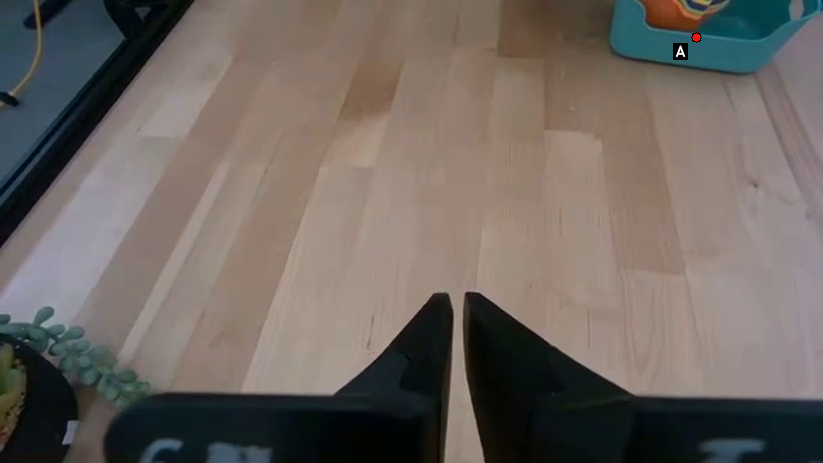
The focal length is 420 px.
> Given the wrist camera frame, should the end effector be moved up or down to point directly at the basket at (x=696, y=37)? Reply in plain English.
Up from the camera's view.
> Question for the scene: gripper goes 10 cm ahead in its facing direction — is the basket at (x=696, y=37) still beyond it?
Yes
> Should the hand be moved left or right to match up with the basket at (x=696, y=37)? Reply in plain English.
Should be right.
